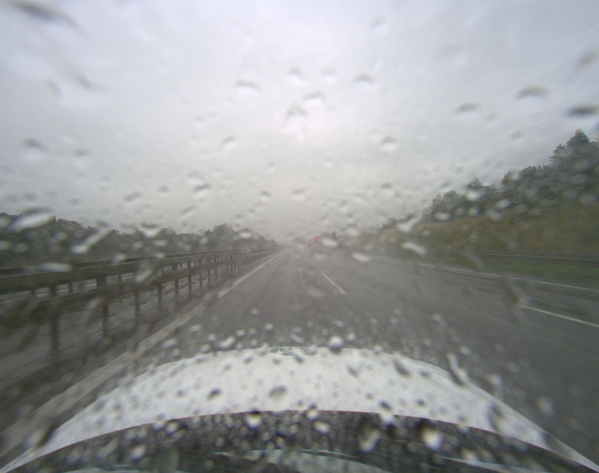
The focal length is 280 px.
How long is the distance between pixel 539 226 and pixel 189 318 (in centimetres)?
2594

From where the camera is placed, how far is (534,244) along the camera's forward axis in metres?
19.2

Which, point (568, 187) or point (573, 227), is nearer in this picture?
point (573, 227)

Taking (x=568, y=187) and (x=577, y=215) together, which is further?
(x=568, y=187)

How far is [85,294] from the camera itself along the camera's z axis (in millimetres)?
5127

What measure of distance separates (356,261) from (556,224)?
1889 centimetres

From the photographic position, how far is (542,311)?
6.05 metres

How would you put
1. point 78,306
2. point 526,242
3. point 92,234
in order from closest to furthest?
point 78,306 < point 526,242 < point 92,234

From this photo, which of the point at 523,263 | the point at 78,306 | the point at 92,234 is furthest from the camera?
the point at 92,234

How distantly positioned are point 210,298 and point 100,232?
44.7 m

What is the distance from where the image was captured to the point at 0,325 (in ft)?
11.6

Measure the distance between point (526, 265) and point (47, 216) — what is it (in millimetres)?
47768

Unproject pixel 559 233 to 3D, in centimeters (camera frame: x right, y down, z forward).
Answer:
(1708, -20, 1898)

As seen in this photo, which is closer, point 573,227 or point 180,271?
point 180,271

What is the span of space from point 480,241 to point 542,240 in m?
5.67

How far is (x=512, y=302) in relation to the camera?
6.82 metres

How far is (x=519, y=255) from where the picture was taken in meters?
19.1

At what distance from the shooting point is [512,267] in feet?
51.1

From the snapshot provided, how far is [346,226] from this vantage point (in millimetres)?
35510

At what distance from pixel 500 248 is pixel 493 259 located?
3.17 metres

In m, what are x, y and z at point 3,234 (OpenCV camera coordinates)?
(-30.45, -0.23, 27.20)

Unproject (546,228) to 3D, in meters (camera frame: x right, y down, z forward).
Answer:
(17.71, -0.52, 20.65)

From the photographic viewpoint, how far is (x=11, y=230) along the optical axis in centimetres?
2847
